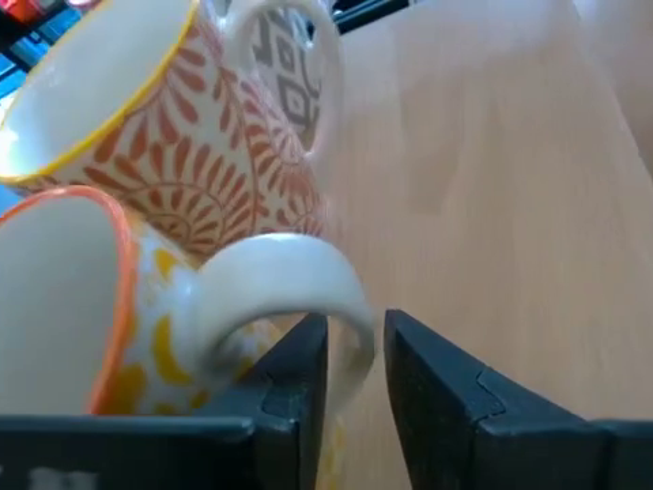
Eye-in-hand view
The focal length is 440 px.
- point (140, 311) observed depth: 7.8 centimeters.
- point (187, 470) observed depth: 3.6 centimeters.
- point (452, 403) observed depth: 6.6 centimeters.
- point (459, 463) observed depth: 6.4 centimeters.
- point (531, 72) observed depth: 19.1 centimeters.
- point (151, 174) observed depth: 11.4 centimeters.
